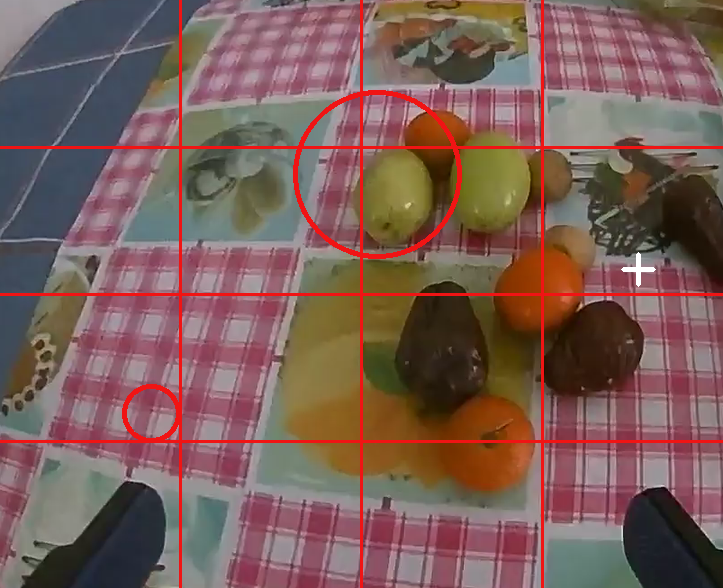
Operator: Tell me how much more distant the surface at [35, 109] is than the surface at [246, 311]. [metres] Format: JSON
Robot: {"value_m": 0.172}
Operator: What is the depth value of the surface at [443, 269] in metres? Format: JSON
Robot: {"value_m": 0.269}
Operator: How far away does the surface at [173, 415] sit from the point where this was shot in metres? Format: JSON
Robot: {"value_m": 0.254}
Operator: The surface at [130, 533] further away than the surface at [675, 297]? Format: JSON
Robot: {"value": false}
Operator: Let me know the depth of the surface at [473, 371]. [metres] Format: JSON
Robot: {"value_m": 0.210}
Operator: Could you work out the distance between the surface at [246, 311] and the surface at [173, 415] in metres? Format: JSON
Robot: {"value_m": 0.064}
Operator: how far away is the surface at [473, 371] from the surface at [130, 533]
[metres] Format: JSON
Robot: {"value_m": 0.151}
